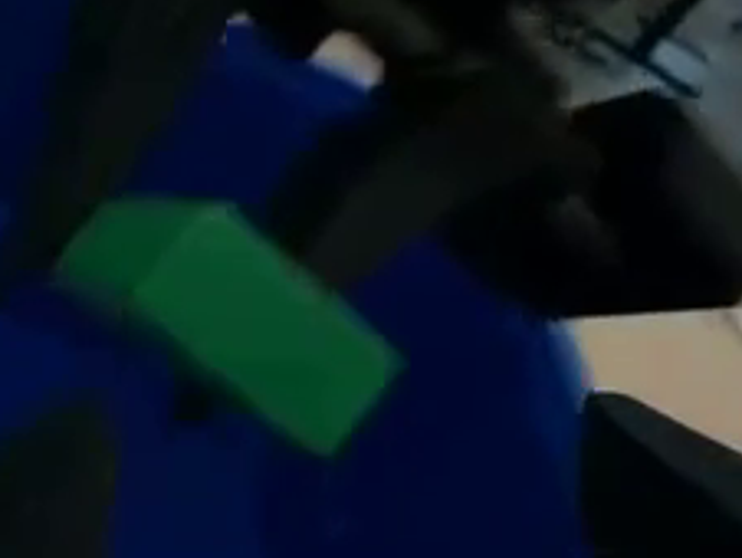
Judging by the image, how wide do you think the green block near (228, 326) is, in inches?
0.7 inches
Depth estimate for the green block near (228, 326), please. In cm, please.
12.5 centimetres
